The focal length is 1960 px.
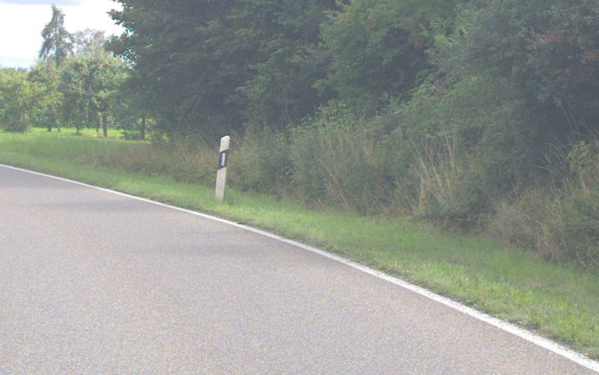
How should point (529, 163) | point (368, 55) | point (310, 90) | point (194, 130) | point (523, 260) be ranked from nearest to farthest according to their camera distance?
point (523, 260) < point (529, 163) < point (368, 55) < point (310, 90) < point (194, 130)

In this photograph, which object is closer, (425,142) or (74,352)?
(74,352)

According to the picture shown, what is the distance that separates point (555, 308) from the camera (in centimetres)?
1432

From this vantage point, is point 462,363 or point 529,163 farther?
point 529,163

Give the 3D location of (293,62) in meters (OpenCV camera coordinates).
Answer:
(-0.12, -2.34, 37.02)

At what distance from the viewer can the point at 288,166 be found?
3166 cm

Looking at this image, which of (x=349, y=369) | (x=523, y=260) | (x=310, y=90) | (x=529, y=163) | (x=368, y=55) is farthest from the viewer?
(x=310, y=90)

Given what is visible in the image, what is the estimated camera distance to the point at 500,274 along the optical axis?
59.2 feet

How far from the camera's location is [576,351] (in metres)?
12.3

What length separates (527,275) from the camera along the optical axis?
59.1 feet

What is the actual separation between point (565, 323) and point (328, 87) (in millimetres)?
20435

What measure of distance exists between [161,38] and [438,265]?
2904 cm

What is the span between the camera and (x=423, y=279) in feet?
55.6

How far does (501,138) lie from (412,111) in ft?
10.5

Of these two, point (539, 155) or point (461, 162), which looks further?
point (461, 162)

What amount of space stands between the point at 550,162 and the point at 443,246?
1866mm

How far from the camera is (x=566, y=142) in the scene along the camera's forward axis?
2228 cm

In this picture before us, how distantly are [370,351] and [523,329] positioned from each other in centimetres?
145

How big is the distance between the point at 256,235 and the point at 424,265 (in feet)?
15.6

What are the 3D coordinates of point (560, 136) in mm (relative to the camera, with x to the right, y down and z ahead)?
(2754, -533, 20773)

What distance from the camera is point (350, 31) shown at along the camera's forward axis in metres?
32.9

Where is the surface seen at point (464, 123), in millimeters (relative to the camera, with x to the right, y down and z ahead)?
(2159, -828, 25653)

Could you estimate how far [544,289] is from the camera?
16750mm
